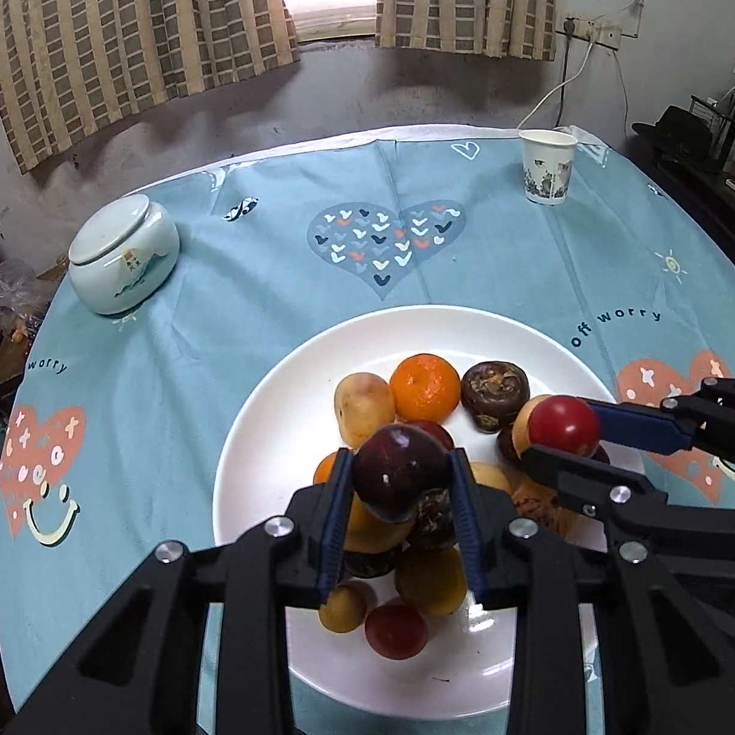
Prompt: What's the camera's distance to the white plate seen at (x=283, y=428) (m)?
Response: Maybe 0.224 metres.

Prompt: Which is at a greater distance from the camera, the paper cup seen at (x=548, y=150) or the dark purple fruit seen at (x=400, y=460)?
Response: Farther: the paper cup

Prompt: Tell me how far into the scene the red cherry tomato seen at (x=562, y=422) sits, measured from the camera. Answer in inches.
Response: The red cherry tomato seen at (x=562, y=422) sits about 5.2 inches away.

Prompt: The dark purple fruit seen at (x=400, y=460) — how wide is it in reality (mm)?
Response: Roughly 30 millimetres.

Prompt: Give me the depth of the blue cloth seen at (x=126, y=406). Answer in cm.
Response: Close to 24.3 centimetres.

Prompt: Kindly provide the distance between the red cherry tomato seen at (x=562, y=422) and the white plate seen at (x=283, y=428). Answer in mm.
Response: Roughly 165 millimetres in a straight line.

